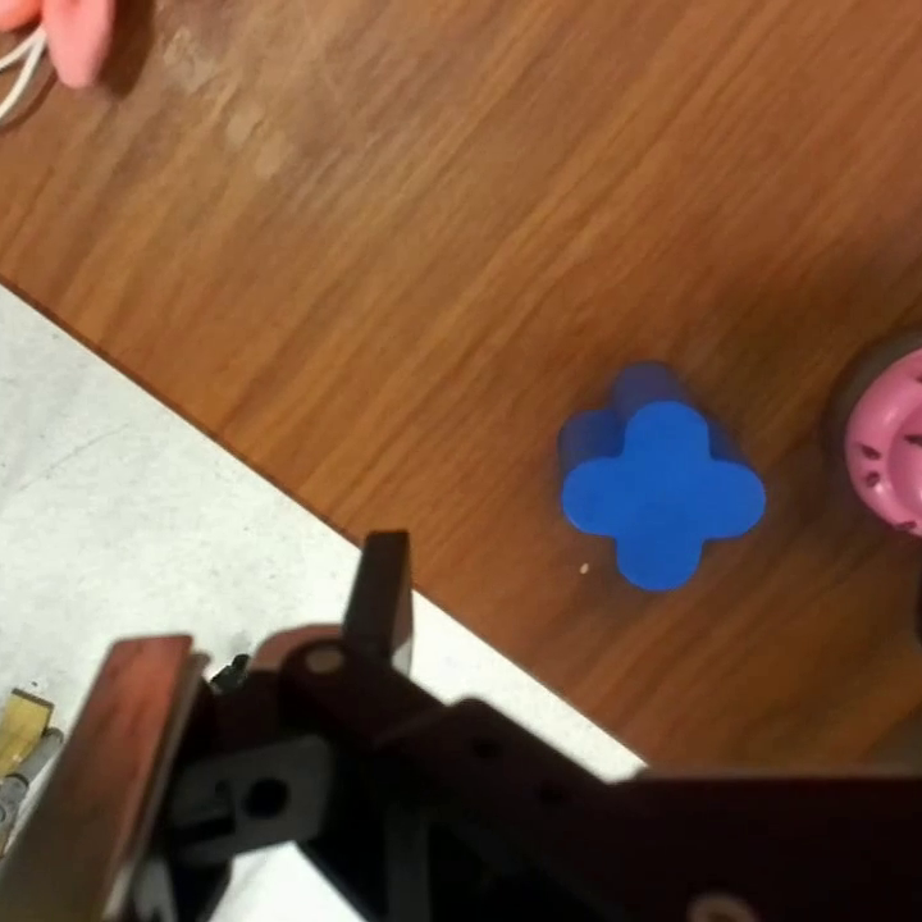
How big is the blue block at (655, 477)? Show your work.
Actual size ~ 3.5 cm
Opposite edges: (594, 535), (714, 423)
Size in pixels = sqrt((714 - 594)**2 + (535 - 423)**2) = 164 px
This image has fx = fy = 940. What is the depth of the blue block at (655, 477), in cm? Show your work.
Distance from the camera = focal length * actual size / size in pixels = 940 * 3.5 / 164 = 20.1 cm
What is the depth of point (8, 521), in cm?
105.7
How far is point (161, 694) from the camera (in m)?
0.105
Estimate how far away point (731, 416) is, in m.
0.234
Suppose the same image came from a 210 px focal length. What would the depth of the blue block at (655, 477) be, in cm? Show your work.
Distance from the camera = focal length * actual size / size in pixels = 210 * 3.5 / 164 = 4.5 cm
